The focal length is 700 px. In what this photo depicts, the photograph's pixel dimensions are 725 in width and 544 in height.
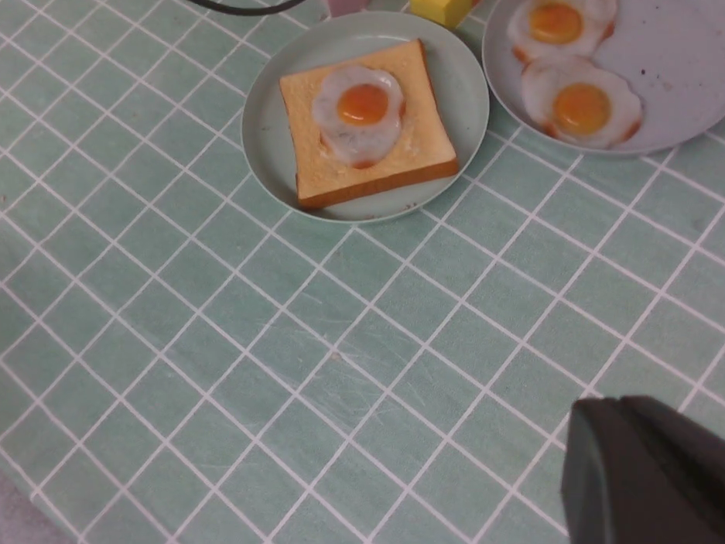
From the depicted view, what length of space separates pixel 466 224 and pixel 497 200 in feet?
0.092

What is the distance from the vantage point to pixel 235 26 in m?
0.610

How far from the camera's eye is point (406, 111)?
1.717 feet

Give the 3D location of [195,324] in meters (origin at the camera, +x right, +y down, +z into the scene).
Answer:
(-0.120, 0.038, 0.501)

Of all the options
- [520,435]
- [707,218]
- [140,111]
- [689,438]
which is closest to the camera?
[689,438]

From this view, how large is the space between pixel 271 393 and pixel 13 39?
1.418 feet

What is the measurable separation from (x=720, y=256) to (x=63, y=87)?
537 mm

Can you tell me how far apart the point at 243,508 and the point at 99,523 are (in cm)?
9.8

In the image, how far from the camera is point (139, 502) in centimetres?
45.4

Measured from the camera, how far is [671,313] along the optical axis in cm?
45.4

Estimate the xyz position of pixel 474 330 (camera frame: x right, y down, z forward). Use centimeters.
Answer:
(7.4, 3.9, 46.8)

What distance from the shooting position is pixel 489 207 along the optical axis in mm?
503

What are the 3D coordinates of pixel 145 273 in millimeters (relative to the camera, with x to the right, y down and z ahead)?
(-164, 1, 524)

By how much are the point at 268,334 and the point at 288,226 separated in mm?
86

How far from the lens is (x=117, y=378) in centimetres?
49.3

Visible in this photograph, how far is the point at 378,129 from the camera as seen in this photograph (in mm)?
517

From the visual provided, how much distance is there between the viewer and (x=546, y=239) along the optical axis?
48.7 cm

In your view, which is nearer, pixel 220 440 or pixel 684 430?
pixel 684 430

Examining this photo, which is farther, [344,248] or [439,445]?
[344,248]

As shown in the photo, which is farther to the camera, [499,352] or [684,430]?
[499,352]

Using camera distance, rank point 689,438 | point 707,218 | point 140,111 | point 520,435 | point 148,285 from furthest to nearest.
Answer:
point 140,111
point 148,285
point 707,218
point 520,435
point 689,438

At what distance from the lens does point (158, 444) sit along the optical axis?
0.469 metres

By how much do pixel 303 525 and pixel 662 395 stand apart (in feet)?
0.767
